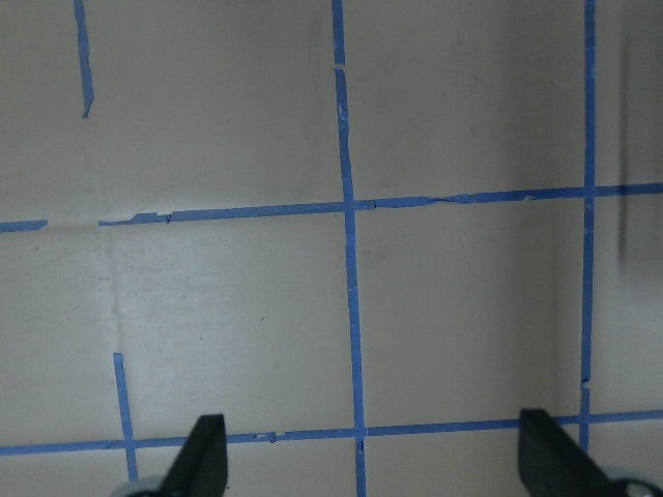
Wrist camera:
* **the spot at (60, 445) distance to camera:** 513 mm.
* **depth reading for the spot at (627, 477):** 515 mm.
* **measured depth of the spot at (60, 207):** 478 mm.
* **the spot at (209, 478) or the spot at (234, 419) in front:** The spot at (209, 478).
* **sensor-to-spot at (323, 71) distance:** 459 mm.
* **depth of the spot at (520, 245):** 481 mm.
* **3D distance between the spot at (627, 477) and the spot at (520, 245):** 283 mm.
